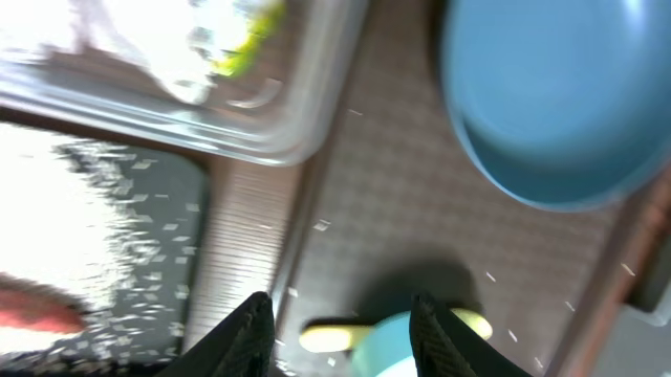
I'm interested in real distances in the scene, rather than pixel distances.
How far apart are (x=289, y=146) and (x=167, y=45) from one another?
91 mm

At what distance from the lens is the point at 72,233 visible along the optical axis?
212mm

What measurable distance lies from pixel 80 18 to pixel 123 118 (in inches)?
2.16

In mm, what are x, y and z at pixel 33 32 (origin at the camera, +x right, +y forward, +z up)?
(-161, 178, 82)

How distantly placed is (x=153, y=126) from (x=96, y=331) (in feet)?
0.485

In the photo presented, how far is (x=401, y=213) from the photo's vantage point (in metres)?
0.262

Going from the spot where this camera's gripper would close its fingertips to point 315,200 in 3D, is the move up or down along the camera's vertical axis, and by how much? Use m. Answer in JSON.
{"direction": "up", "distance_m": 0.026}

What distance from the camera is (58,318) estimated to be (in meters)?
0.211

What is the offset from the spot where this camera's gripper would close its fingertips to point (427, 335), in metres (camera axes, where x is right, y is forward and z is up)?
(0.022, -0.017, 0.000)

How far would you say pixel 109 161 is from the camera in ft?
0.680

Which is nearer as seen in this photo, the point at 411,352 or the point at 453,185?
the point at 411,352

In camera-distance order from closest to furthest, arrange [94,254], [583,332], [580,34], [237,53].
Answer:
1. [237,53]
2. [94,254]
3. [580,34]
4. [583,332]

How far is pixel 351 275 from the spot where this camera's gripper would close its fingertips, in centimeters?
17.4

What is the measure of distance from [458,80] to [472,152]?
0.065m

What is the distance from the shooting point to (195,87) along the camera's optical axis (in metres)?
0.198

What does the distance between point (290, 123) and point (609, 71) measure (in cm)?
25.2

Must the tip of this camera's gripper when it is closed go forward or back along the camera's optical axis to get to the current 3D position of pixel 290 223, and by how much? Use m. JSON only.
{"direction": "forward", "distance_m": 0.150}

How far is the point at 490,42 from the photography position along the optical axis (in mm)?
242

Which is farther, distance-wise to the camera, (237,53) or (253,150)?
(253,150)

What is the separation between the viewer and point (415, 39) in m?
0.232

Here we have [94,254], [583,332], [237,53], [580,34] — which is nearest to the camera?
[237,53]

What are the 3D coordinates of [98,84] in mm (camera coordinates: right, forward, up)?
(-139, 195, 61)

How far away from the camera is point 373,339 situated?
251 millimetres

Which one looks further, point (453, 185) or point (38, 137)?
point (453, 185)

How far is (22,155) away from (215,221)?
11.4 centimetres

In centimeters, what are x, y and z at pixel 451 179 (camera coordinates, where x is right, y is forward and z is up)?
(8.8, 26.4, 0.7)

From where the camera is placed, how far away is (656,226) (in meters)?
0.327
